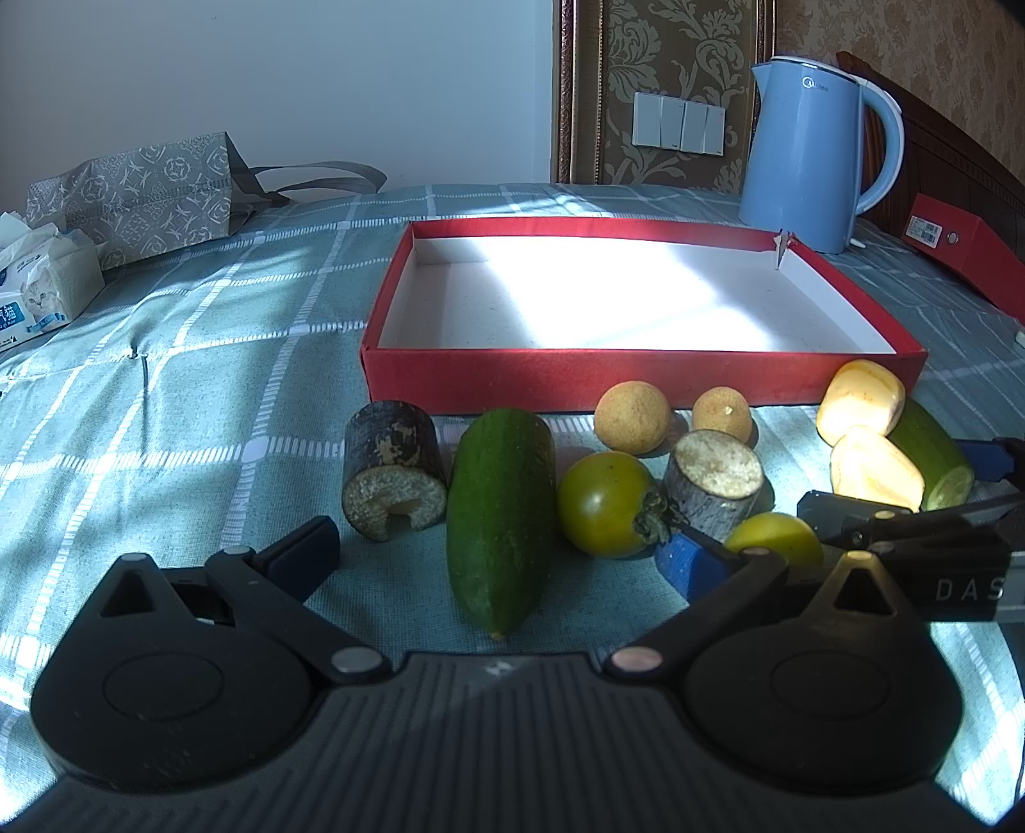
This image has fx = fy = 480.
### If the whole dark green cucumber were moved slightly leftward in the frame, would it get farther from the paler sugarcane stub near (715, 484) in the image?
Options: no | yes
yes

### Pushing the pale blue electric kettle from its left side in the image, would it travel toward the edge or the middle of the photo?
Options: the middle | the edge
the edge

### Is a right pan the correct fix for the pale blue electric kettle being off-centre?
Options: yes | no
yes

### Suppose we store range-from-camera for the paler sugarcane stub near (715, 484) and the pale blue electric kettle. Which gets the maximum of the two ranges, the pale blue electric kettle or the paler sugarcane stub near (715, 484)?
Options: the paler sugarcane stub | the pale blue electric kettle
the pale blue electric kettle

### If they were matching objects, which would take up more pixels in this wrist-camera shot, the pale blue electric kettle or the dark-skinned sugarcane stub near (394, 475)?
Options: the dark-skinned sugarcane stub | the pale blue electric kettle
the dark-skinned sugarcane stub

